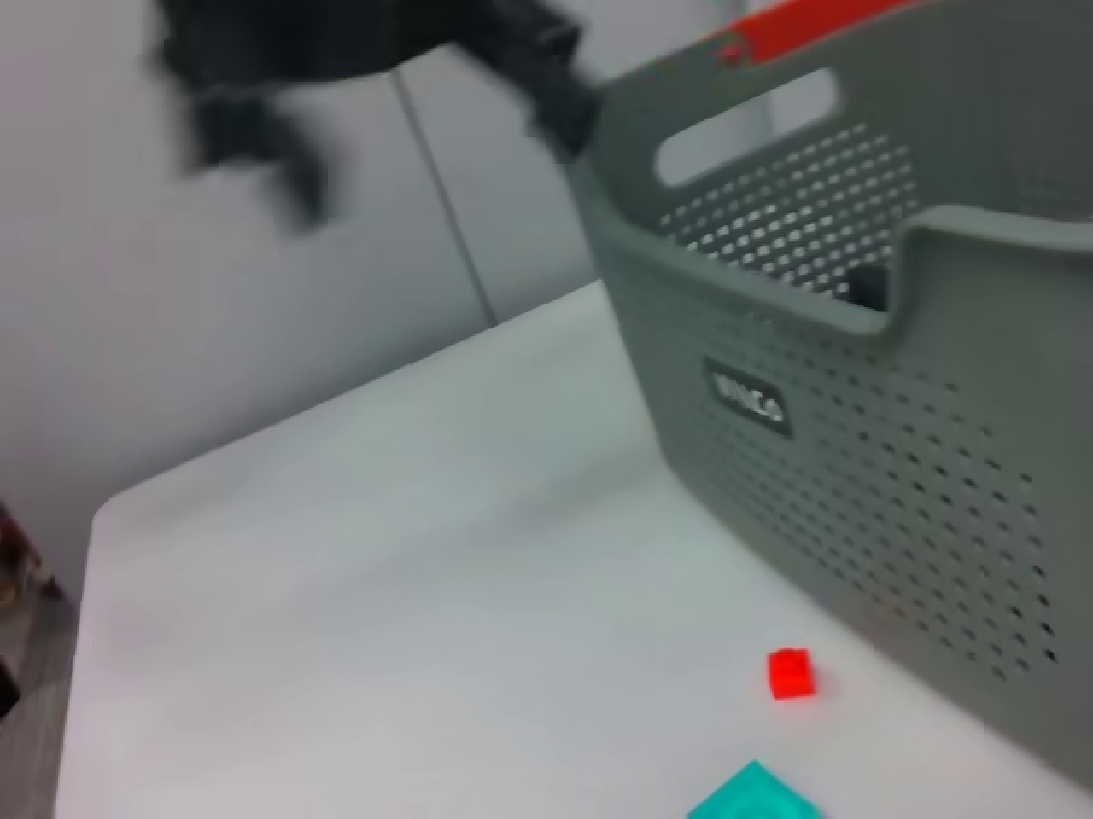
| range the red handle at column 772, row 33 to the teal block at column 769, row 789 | 36 cm |
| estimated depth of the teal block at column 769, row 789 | 35 cm |
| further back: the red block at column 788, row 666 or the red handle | the red handle |
